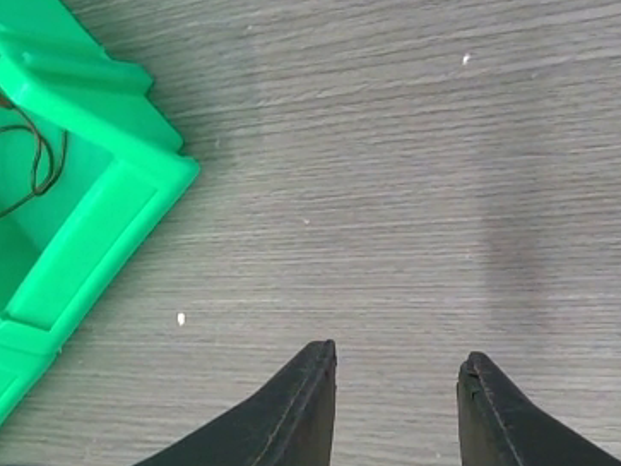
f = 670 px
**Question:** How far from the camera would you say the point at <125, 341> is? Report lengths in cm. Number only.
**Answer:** 33.7

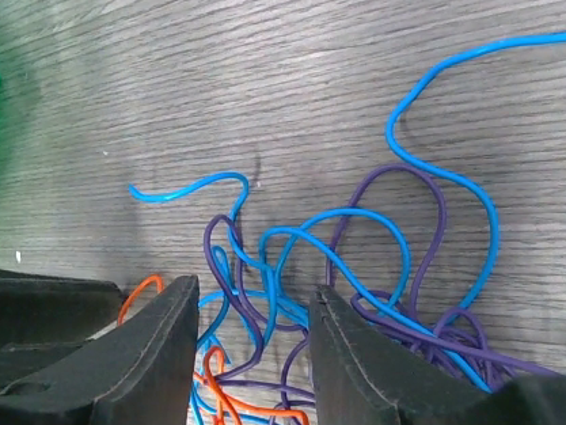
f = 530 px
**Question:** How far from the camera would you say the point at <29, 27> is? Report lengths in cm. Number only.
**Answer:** 21.1

